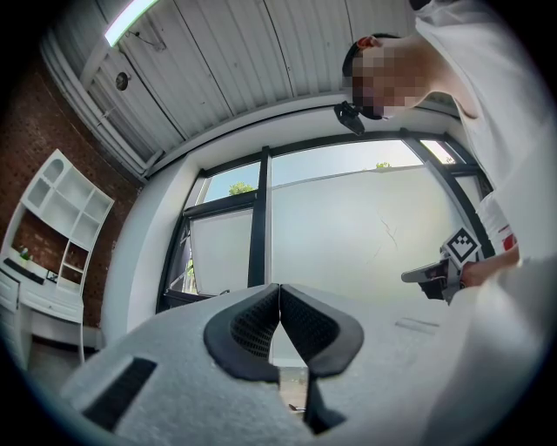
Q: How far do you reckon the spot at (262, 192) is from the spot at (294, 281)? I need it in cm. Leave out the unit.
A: 68.5
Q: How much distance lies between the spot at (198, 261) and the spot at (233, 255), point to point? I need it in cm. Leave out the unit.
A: 39.3
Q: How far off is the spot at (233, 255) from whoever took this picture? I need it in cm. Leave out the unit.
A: 99.8
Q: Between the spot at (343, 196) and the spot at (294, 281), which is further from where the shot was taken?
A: spot at (343, 196)
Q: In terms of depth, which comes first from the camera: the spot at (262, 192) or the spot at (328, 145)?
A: spot at (262, 192)
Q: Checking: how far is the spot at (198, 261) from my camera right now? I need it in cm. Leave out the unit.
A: 106.9
